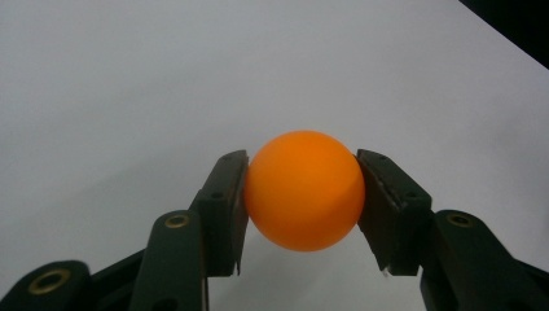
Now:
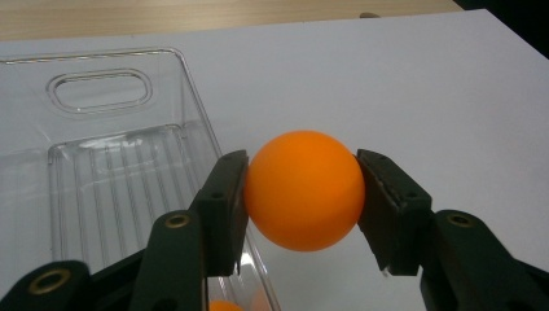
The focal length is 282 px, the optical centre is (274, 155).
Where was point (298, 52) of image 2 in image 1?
[126, 18]
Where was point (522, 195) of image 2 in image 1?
[437, 177]
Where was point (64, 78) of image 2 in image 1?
out of view
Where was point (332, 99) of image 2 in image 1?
[174, 83]
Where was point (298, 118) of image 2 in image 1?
[111, 122]
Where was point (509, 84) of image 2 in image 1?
[421, 36]
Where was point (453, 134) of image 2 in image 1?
[353, 109]
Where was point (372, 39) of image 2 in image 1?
out of view
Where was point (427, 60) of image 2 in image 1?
[322, 14]
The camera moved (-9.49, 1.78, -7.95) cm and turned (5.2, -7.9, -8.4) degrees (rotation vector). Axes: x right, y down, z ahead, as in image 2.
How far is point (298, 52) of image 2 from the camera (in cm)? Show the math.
In image 1: (126, 18)
Lens distortion: small
With the camera's turn undone = (126, 18) rotated by (-5.2, 7.9, 8.4) degrees = (194, 39)
Shift in x = 194 - 298 = -104 px
Pixels from centre = 194 - 274 = -80 px
Depth = (focal length · move right - pixels from centre · move ahead) / shift = (282 · (-9.49) - (-80) · (-7.95)) / (-104) = (-2676.18 - 636) / (-104) = -3312.18 / (-104) = 31.8 cm
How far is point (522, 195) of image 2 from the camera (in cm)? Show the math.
In image 1: (437, 177)
Lens distortion: small
With the camera's turn undone = (437, 177) rotated by (-5.2, 7.9, 8.4) degrees = (489, 236)
Shift in y = 236 - 195 = 41 px
Pixels from centre = 236 - 155 = 81 px
Depth = (focal length · move down - pixels from centre · move ahead) / shift = (282 · 1.78 - 81 · (-7.95)) / 41 = (501.96 - (-643.95)) / 41 = 1145.91 / 41 = 27.9 cm
